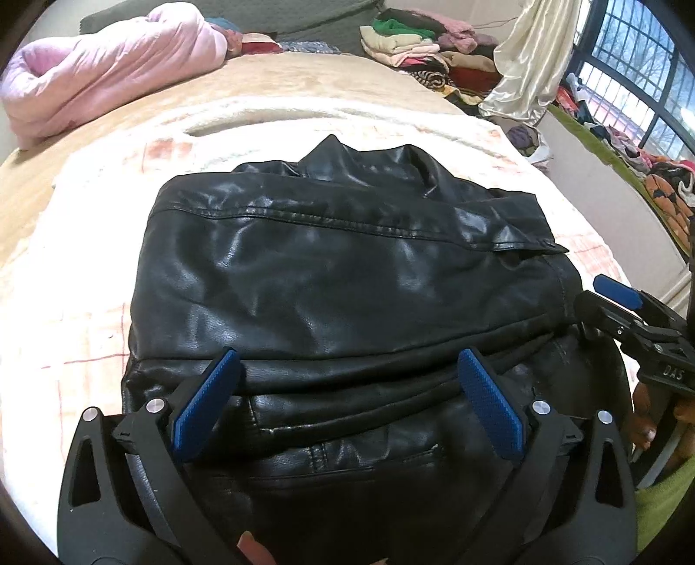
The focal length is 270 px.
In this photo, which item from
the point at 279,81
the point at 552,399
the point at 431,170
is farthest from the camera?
the point at 279,81

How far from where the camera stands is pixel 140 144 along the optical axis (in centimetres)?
24.3

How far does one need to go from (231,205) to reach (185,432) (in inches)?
6.03

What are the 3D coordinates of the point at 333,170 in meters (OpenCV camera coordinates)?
(-0.014, -0.108, 0.256)

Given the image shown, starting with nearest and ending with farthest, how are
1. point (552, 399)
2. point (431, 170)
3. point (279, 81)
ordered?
1. point (552, 399)
2. point (431, 170)
3. point (279, 81)

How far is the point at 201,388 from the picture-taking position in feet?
0.25

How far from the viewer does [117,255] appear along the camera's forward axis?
172mm

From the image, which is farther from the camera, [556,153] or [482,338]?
[556,153]

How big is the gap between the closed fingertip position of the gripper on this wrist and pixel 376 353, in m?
0.02

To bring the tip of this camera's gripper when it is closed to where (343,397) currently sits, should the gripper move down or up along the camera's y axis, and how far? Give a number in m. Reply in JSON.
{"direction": "down", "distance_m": 0.029}

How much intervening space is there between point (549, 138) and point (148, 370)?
213.9 cm

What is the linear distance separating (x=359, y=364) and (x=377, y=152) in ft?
1.00

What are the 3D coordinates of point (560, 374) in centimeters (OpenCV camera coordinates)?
(19.6, 9.0, 17.4)

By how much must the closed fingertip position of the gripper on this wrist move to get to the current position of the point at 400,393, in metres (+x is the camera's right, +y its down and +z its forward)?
(0.031, 0.032, 0.010)

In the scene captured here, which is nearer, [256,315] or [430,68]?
[256,315]

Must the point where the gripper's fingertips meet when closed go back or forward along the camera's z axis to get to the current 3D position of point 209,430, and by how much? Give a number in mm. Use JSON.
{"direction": "back", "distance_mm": 56}

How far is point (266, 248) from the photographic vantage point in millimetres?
164

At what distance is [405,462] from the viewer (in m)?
0.12

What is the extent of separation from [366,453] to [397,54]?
170.3 centimetres

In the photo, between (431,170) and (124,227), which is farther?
(431,170)

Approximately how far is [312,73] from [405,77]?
529 mm

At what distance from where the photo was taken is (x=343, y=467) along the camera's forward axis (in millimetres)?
116

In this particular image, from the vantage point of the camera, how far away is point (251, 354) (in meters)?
0.12

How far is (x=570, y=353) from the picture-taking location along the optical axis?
0.19 meters

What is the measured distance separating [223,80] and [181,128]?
48.1 centimetres

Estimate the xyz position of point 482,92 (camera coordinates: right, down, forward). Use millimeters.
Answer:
(919, -1249, 1323)

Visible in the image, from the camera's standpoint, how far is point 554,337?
200 millimetres
